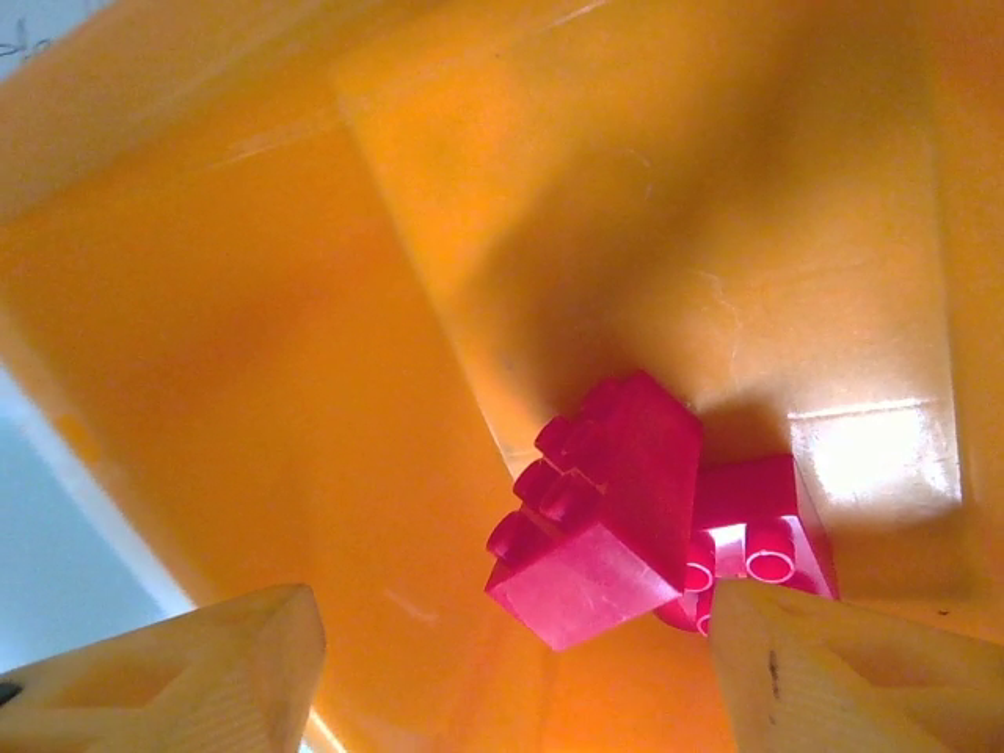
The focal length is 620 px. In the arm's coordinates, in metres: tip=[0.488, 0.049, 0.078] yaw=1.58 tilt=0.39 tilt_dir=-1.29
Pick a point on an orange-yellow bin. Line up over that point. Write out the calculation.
Orange-yellow bin: pixel (236, 314)
Spot straight below the gripper: (548, 533)
Error right in the image: about -0.052 m
Error up in the image: about 0.036 m
Image right, in the arm's axes = (cos(yaw), sin(yaw)) = (cos(1.58), sin(1.58)) = (-0.009, 1.000)
Image up, in the arm's axes = (-sin(yaw), cos(yaw)) = (-1.000, -0.009)
Move = error right * image right + error up * image up = -0.052 * (-0.009, 1.000) + 0.036 * (-1.000, -0.009) = (-0.036, -0.052) m
Goal = tip + move = (0.488, 0.049) + (-0.036, -0.052) = (0.452, -0.003) m
Distance to move = sqrt((-0.036)^2 + (-0.052)^2) = 0.063 m
Lined up to begin with (within 0.02 m)? 0.063 >= 0.02, so no
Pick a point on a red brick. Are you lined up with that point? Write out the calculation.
Red brick: pixel (615, 505)
Spot straight below the gripper: (548, 533)
Error right in the image: about 0.010 m
Error up in the image: about 0.006 m
Image right, in the arm's axes = (cos(yaw), sin(yaw)) = (cos(1.58), sin(1.58)) = (-0.009, 1.000)
Image up, in the arm's axes = (-sin(yaw), cos(yaw)) = (-1.000, -0.009)
Move = error right * image right + error up * image up = 0.010 * (-0.009, 1.000) + 0.006 * (-1.000, -0.009) = (-0.006, 0.010) m
Goal = tip + move = (0.488, 0.049) + (-0.006, 0.010) = (0.482, 0.059) m
Distance to move = sqrt((-0.006)^2 + 0.010^2) = 0.012 m
Lined up (within 0.02 m)? 0.012 < 0.02, so yes
